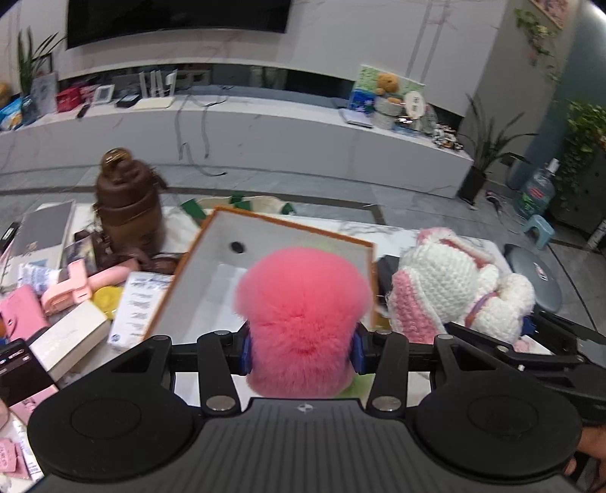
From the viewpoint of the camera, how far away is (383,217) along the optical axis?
1.315 m

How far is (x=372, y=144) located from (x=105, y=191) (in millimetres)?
1284

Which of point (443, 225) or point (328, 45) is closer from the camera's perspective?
point (328, 45)

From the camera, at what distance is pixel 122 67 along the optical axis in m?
1.037

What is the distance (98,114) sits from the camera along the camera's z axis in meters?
1.006

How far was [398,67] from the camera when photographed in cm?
123.9

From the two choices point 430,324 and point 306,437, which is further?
point 430,324

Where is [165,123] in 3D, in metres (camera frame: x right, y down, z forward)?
(-0.655, -0.615, 1.117)

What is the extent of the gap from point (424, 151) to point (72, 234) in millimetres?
1548

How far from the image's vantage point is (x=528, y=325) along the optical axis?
0.171 metres

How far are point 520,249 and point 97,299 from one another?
102.0 cm

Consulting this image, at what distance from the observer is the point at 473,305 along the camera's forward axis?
15.6cm

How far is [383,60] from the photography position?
3.976 ft

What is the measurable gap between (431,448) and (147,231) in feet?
1.381

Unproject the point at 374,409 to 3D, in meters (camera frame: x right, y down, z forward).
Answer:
(0.016, 0.037, 0.058)

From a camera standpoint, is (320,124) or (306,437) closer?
(306,437)

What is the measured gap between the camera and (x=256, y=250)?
40.1 centimetres

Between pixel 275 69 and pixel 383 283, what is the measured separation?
133.7 cm

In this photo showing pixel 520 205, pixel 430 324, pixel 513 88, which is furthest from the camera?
pixel 520 205

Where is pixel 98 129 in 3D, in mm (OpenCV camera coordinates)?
(-1046, -629, 1047)

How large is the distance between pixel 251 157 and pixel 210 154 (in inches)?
8.14

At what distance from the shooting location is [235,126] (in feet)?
3.917

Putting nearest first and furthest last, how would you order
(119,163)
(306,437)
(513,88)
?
(306,437)
(119,163)
(513,88)
